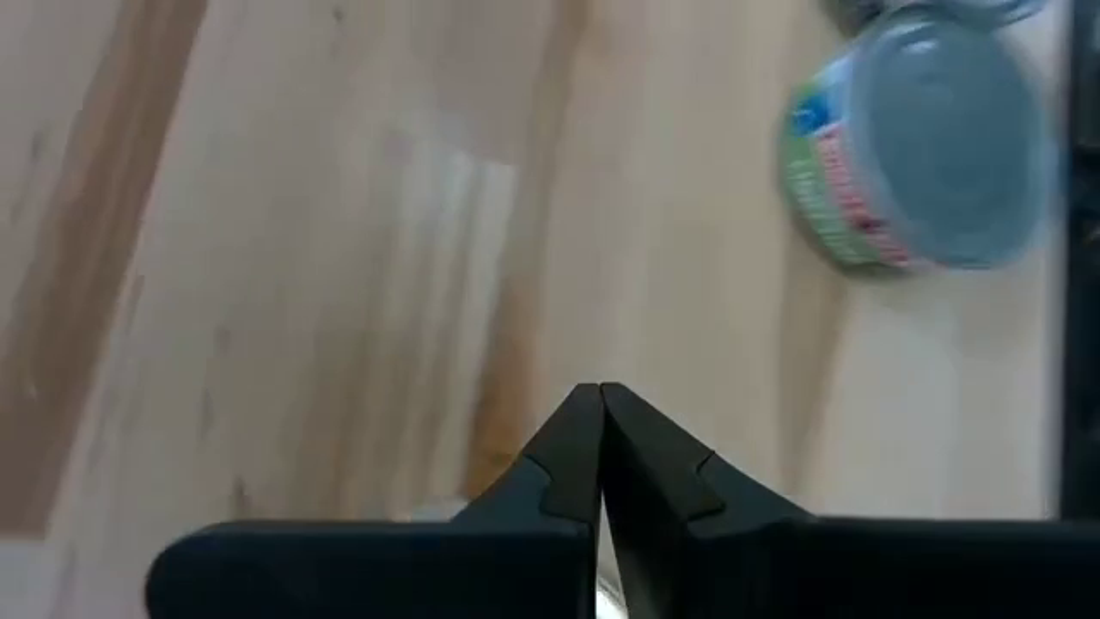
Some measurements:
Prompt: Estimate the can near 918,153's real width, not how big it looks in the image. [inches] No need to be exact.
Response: about 3 in

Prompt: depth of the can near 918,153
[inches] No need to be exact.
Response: about 6 in

